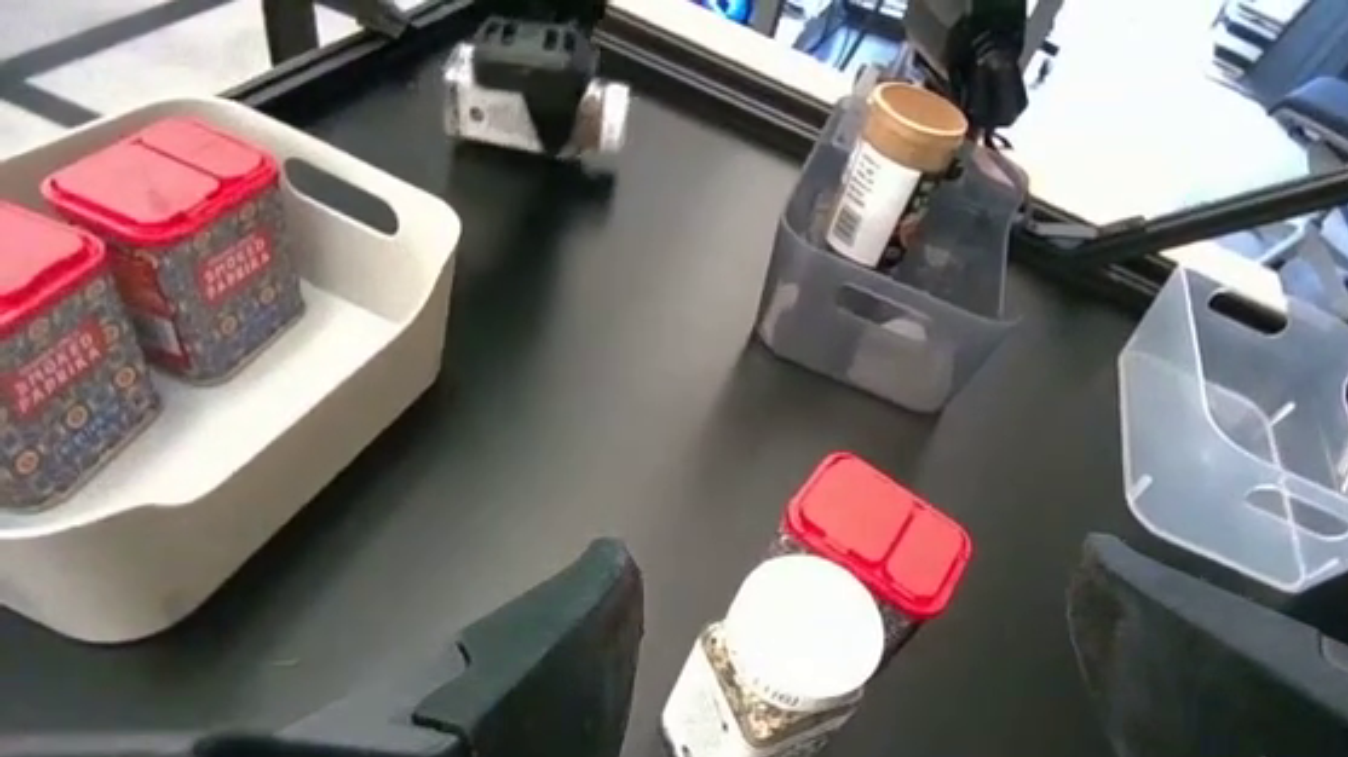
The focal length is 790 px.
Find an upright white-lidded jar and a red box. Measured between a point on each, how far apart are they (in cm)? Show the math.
Upright white-lidded jar: pixel (775, 683), depth ≈ 21.0 cm
Red box: pixel (874, 533), depth ≈ 27.5 cm
Gap in the image plane ≈ 4.7 cm
Depth gap = 27.5 - 21.0 = 6.5 cm
Distance = √(gap in the image plane² + depth gap²) = √(4.7² + 6.5²) = 8.0 cm
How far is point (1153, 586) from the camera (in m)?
0.09
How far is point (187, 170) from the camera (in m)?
0.28
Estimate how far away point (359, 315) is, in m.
0.37
